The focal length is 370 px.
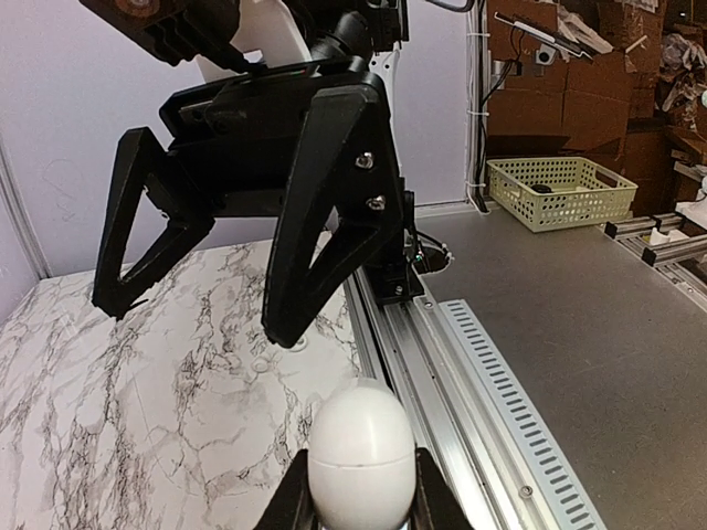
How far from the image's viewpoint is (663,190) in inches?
88.70

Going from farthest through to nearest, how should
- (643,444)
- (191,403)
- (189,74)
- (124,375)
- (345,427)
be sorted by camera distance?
(189,74)
(124,375)
(191,403)
(643,444)
(345,427)

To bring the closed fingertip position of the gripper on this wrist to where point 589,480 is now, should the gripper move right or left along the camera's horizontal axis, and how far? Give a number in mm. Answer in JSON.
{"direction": "right", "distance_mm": 202}

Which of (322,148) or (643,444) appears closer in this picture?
(322,148)

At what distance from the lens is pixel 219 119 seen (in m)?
0.13

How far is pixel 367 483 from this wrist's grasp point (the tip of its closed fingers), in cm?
3.1

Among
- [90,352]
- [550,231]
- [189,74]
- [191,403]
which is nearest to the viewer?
[191,403]

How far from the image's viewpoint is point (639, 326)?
40.8 centimetres

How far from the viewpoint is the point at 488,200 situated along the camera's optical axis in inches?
30.61

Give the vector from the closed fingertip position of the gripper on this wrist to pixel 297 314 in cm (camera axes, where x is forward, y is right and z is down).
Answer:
(1.7, -2.0, -4.1)

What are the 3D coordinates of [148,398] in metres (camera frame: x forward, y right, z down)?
(0.373, -0.249, 0.147)

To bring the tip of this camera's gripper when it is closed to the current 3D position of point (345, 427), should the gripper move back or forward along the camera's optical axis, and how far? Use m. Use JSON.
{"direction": "back", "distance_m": 0.018}

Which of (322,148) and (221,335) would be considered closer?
(322,148)

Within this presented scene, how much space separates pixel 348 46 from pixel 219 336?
0.40m

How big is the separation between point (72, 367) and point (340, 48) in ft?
1.75

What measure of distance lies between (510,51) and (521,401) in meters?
0.69

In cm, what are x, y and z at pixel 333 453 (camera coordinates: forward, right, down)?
(7.0, -0.6, 3.7)

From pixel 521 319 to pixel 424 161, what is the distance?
1.324 feet

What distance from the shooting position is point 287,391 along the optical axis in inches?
15.01

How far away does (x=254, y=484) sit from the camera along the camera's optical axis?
28.8 cm

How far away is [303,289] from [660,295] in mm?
594

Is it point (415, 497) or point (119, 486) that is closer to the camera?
point (415, 497)

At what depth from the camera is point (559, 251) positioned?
1.927 feet

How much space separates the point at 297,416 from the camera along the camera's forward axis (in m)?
0.35

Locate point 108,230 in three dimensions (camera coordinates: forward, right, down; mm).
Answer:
(124, -100, -17)

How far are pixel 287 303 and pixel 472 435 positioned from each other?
0.28 meters

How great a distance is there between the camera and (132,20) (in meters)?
0.08
